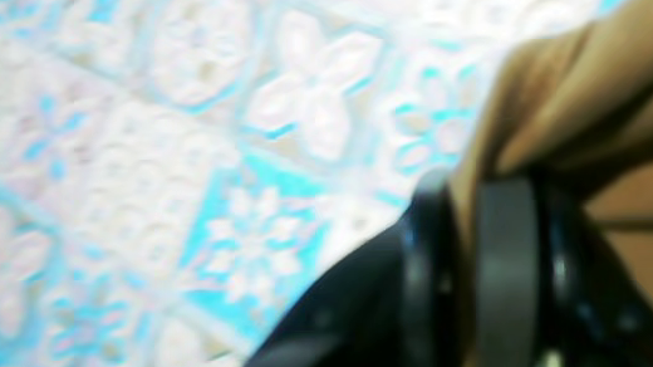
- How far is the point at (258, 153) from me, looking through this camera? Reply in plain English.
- That's 389 millimetres.
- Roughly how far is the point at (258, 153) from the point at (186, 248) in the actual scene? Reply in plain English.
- About 66 millimetres.
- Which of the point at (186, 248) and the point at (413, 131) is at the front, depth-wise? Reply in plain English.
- The point at (413, 131) is in front.
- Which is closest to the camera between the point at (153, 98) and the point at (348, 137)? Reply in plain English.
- The point at (348, 137) is the nearer one.
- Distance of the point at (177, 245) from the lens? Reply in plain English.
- 406 millimetres.
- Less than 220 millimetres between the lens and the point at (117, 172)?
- no
